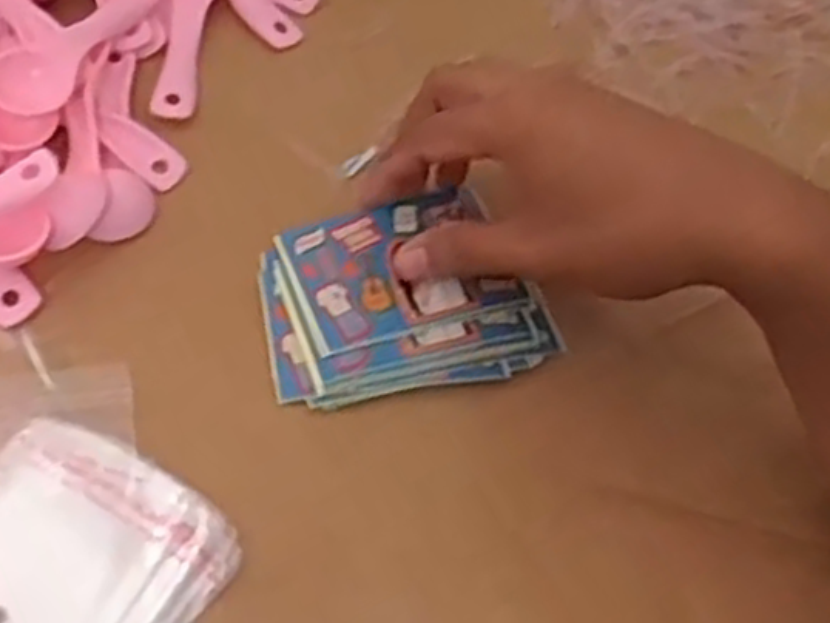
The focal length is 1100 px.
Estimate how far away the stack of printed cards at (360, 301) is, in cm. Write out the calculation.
Endpoints: (266, 339), (538, 293)
True size ≈ 11.1 cm
Size in the image = √((538 − 266)² + (339 − 293)²) = 276 px
Depth = focal length × true size / size in the image = 1100 × 11.1 / 276 = 44.2 cm
